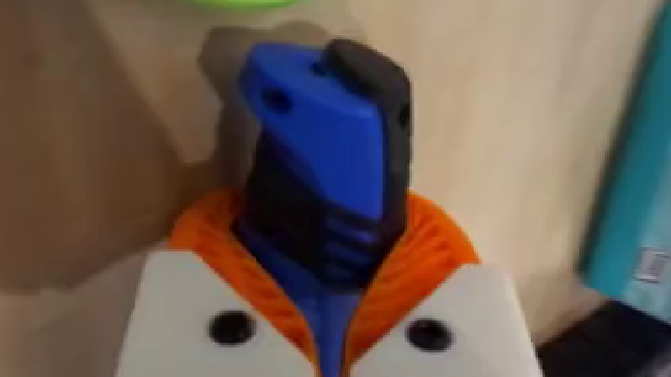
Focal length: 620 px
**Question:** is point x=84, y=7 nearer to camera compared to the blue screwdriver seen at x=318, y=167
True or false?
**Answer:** True

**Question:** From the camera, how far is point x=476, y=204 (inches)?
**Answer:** 11.6 inches.

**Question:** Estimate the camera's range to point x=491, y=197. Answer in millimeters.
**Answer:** It's about 299 millimeters away.

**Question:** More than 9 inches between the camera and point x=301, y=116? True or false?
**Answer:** False

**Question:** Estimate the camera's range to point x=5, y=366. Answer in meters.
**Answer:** 0.174 meters.

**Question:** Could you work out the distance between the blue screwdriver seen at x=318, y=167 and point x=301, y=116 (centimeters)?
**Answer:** approx 1.4 centimeters

